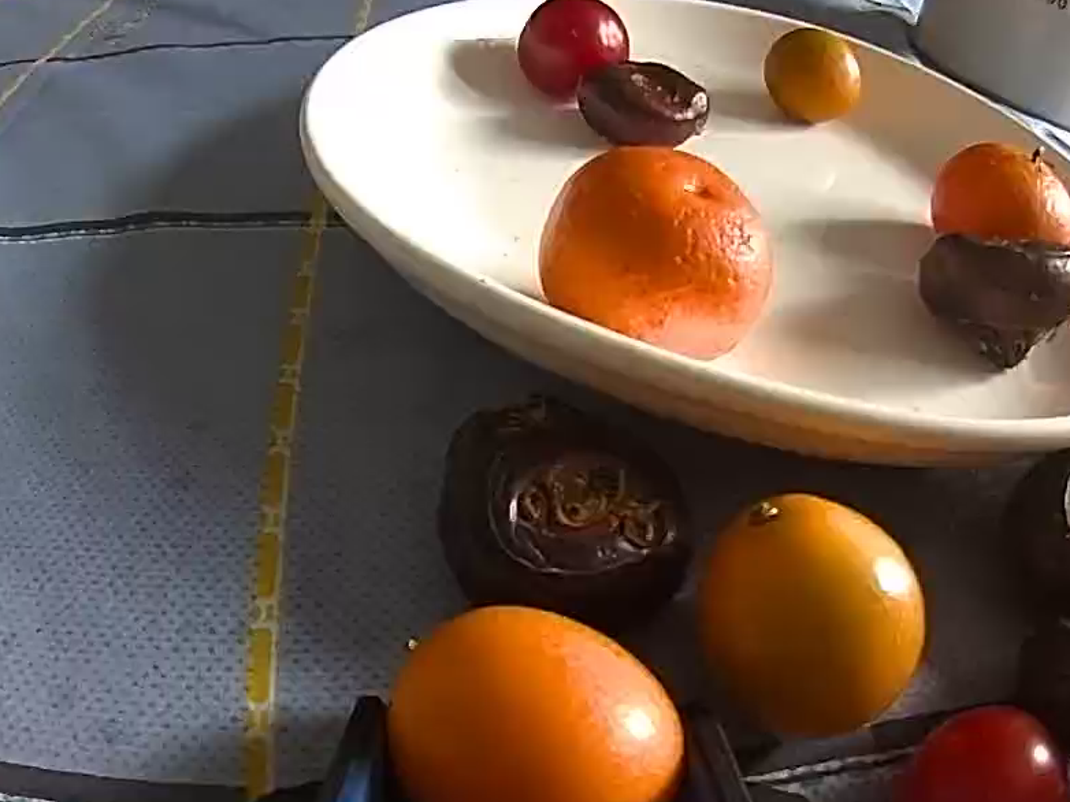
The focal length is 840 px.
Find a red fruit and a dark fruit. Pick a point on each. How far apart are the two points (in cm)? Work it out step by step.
Red fruit: at (981, 801), depth ≈ 10.6 cm
Dark fruit: at (564, 513), depth ≈ 13.4 cm
Gap in the image plane ≈ 7.4 cm
Depth gap = 13.4 − 10.6 = 2.8 cm
Distance = √(gap in the image plane² + depth gap²) = √(7.4² + 2.8²) = 7.9 cm
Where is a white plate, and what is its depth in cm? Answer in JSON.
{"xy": [434, 164], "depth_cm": 22.6}
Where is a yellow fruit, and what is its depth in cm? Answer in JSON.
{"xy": [810, 616], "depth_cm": 11.4}
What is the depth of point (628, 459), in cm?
14.2
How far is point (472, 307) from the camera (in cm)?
14.6
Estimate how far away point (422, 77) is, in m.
0.243
